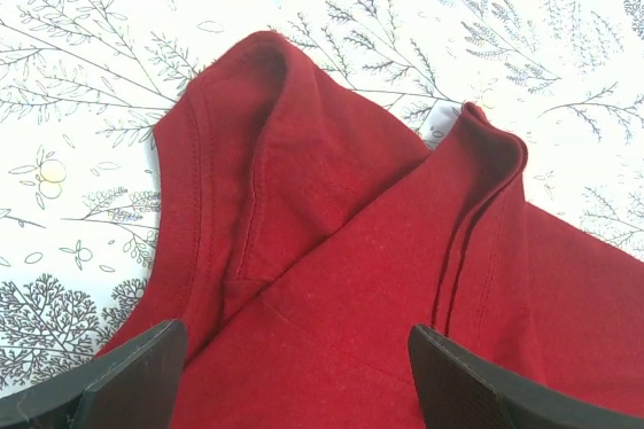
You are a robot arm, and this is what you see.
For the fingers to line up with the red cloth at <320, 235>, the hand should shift 1.2 centimeters right.
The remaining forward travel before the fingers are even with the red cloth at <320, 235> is 6.9 centimeters.
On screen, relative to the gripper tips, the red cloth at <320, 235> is higher.
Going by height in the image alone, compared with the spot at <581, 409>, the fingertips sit higher.
